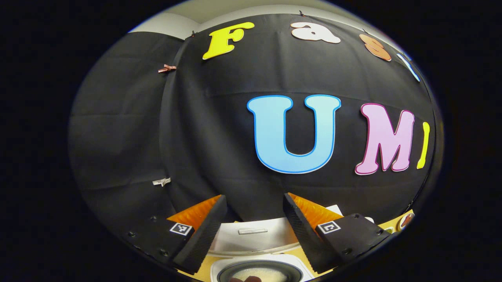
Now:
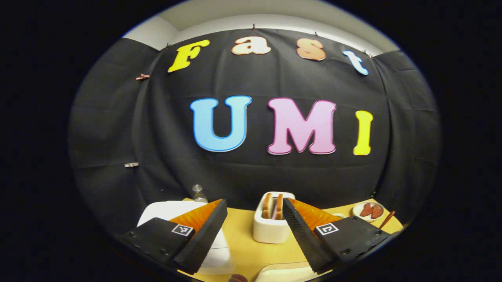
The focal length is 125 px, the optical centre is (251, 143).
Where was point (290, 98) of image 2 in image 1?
[381, 104]
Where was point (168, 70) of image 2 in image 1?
[203, 57]
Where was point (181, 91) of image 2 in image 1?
[228, 84]
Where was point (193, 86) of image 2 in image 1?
[247, 77]
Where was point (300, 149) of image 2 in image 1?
[385, 168]
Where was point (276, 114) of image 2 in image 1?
[369, 125]
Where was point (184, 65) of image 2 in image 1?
[226, 50]
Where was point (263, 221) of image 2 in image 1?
out of view
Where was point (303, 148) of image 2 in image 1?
[387, 166]
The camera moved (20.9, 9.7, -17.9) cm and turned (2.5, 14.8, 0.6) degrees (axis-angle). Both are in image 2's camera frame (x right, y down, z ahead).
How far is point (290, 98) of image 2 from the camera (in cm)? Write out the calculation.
Match in image 1: (381, 104)
Lens distortion: too large to triangulate
Depth by eye ≈ 56.6 cm
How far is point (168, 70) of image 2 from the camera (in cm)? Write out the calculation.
Match in image 1: (203, 57)
Lens distortion: too large to triangulate
Depth by eye ≈ 59.4 cm
